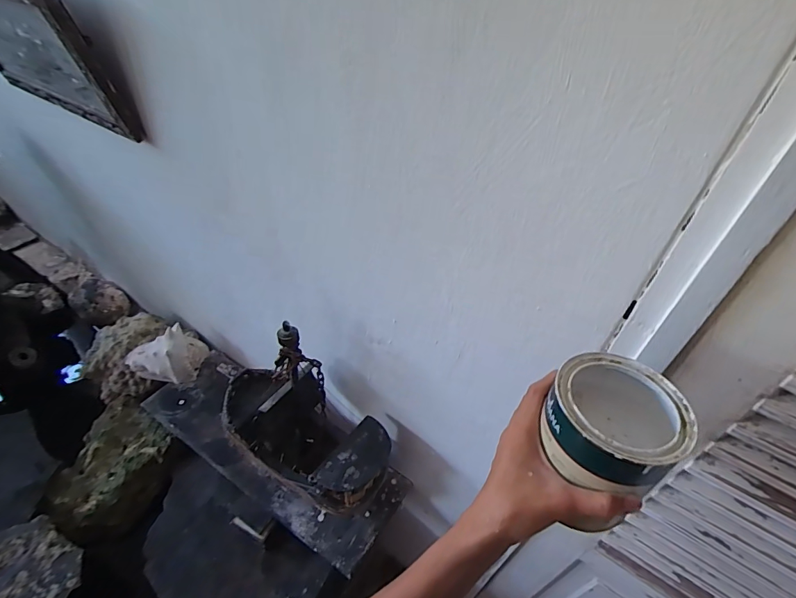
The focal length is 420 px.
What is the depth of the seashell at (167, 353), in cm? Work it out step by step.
Opposite edges: (145, 343), (193, 380)
Real size ≈ 17.9 cm
Apparent size = √((193 - 145)² + (380 - 343)²) = 61 px
Distance = focal length × real size / apparent size = 420 × 17.9 / 61 = 123.2 cm
